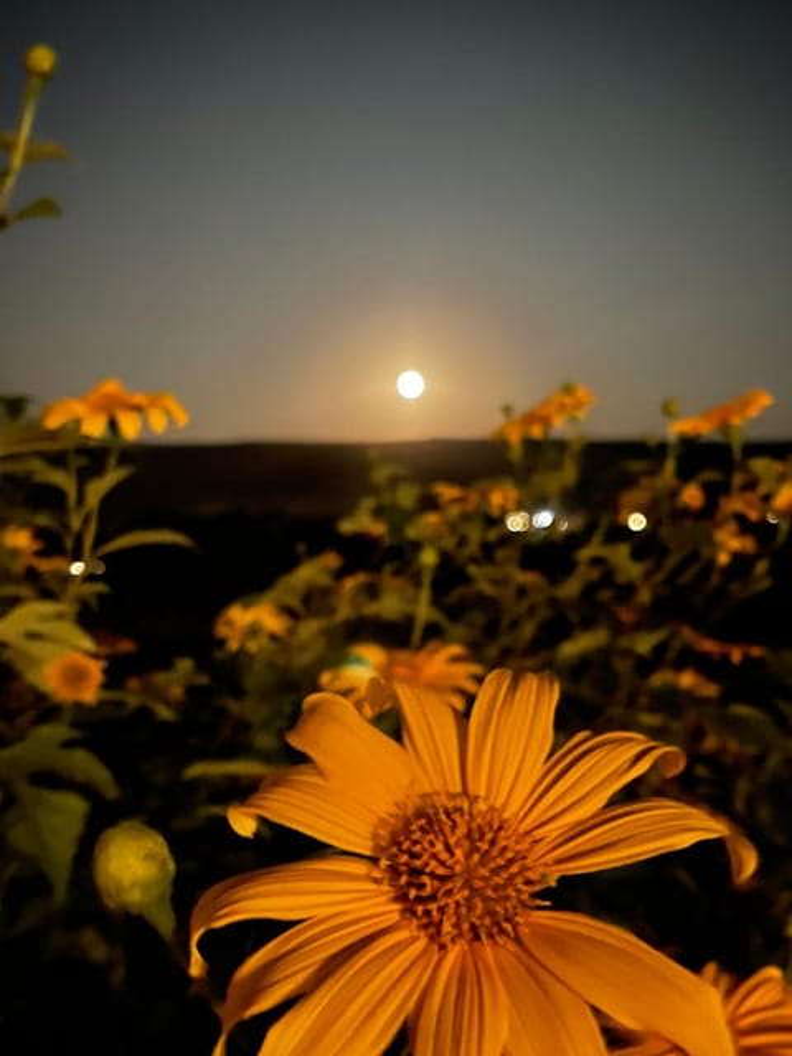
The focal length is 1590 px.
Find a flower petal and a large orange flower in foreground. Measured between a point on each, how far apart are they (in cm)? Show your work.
Flower petal: pixel (627, 835), depth ≈ 30.4 cm
Large orange flower in foreground: pixel (459, 888), depth ≈ 30.9 cm
Offset across the image ≈ 3.4 cm
Depth offset = 30.9 - 30.4 = 0.5 cm
Total distance = √(offset across the image² + depth offset²) = √(3.4² + 0.5²) = 3.4 cm
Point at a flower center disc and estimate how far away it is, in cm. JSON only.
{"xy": [459, 868], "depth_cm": 31.4}
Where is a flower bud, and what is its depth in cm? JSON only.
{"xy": [136, 873], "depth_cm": 29.5}
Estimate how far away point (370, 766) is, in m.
0.32
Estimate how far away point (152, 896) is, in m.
0.29
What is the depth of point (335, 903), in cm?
29.7
